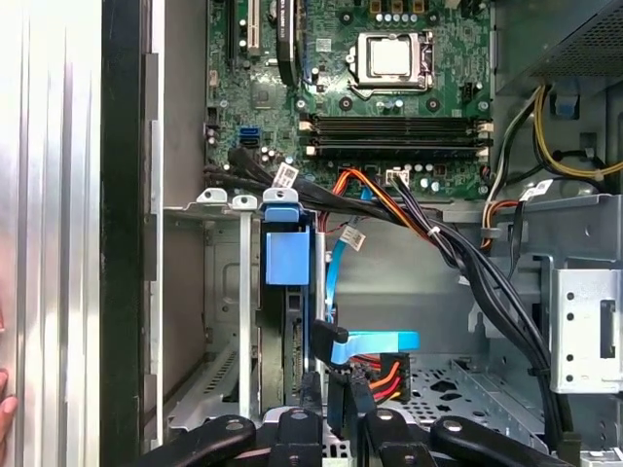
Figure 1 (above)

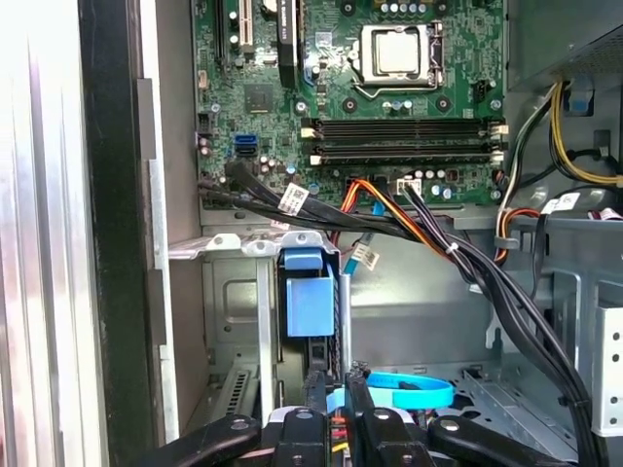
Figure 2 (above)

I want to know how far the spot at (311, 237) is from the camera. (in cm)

Relative to the camera, the spot at (311, 237) sits at a depth of 16.9 cm.

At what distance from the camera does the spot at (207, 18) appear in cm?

The scene depth at the spot at (207, 18) is 29.4 cm.

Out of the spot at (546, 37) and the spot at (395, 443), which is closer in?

Between the spot at (395, 443) and the spot at (546, 37), the nearer to the camera turns out to be the spot at (395, 443).

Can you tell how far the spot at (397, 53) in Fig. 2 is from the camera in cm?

The spot at (397, 53) in Fig. 2 has a depth from the camera of 29.9 cm.

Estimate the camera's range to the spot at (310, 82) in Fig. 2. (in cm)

Along the camera's viewing axis, the spot at (310, 82) in Fig. 2 is 29.6 cm out.

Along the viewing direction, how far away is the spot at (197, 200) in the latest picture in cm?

The z-distance from the camera to the spot at (197, 200) in the latest picture is 30.0 cm.

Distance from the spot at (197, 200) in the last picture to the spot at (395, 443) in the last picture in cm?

The 3D distance between the spot at (395, 443) in the last picture and the spot at (197, 200) in the last picture comes to 24.7 cm.

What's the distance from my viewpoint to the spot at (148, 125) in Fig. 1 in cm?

The spot at (148, 125) in Fig. 1 sits 17.9 cm from the camera.

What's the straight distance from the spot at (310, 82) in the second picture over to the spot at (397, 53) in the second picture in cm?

A straight line from the spot at (310, 82) in the second picture to the spot at (397, 53) in the second picture would be 7.3 cm long.

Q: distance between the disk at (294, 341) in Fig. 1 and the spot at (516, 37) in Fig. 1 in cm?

The disk at (294, 341) in Fig. 1 and the spot at (516, 37) in Fig. 1 sit about 29.5 cm from each other.

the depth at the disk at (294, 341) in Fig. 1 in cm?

The disk at (294, 341) in Fig. 1 is at a depth of 19.8 cm.

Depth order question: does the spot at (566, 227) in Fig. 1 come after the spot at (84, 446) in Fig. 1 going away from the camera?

No

